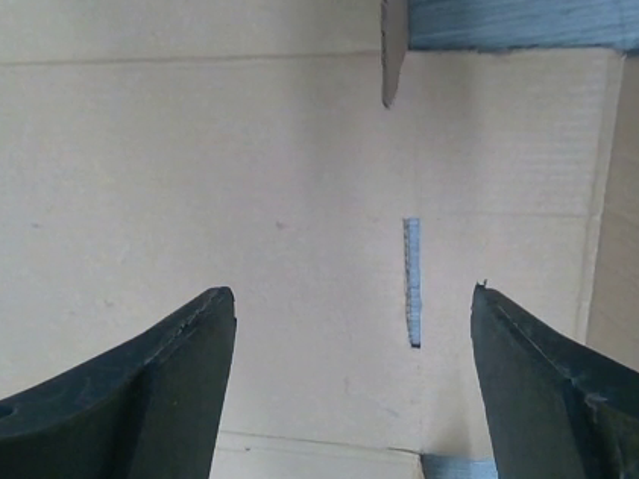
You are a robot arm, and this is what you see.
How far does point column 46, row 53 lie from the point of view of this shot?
227 mm
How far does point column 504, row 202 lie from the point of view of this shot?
209 mm
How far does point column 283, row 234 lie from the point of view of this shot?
237 mm
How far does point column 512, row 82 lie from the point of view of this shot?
190 mm
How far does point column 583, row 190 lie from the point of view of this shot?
200 mm
